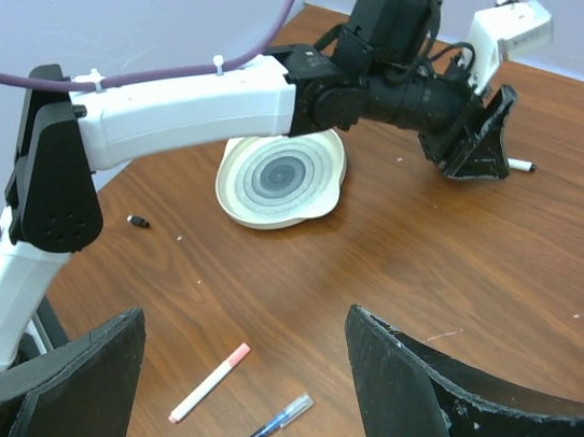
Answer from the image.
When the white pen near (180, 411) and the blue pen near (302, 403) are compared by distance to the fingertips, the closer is the blue pen.
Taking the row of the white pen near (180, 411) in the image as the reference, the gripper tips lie above it.
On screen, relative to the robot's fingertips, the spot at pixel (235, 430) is lower.
